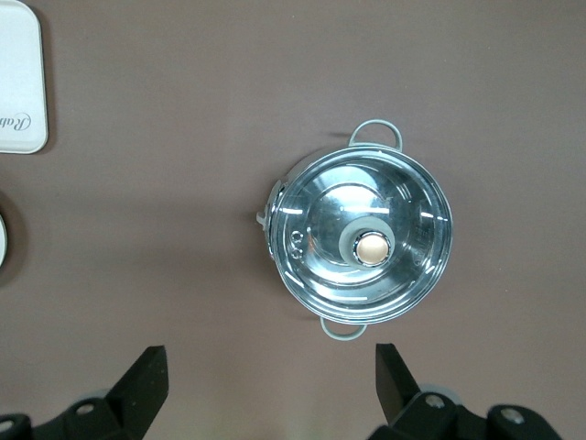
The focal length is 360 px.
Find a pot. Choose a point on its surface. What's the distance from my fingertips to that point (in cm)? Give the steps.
Where the fingertips would meet: at (272, 350), depth ≈ 16.4 cm
Pot: at (360, 242), depth ≈ 41.6 cm
Ahead = object depth - fingertip depth = 41.6 - 16.4 = 25.2 cm
Right of the fingertips ≈ 8.7 cm
Down from the fingertips ≈ -3.5 cm
Distance = sqrt(ahead^2 + right^2 + down^2) = sqrt(25.2^2 + 8.7^2 + (-3.5)^2) = 26.9 cm
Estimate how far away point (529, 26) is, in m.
0.55
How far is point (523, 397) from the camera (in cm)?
65.4
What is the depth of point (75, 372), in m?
0.62
